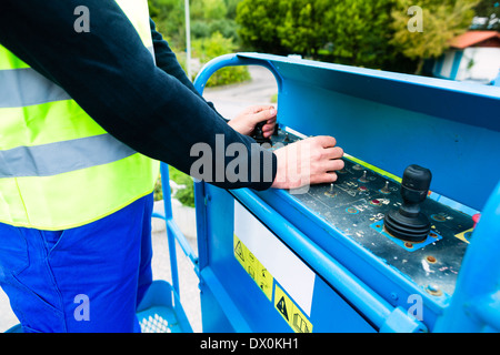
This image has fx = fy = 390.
To grasp the black joystick seen at (411, 206), the gripper must open about 7 centimetres.
From one end to the other, the black joystick seen at (411, 206) is roughly 13 centimetres.
From the look of it, the black joystick seen at (411, 206) is 70 centimetres from the camera.
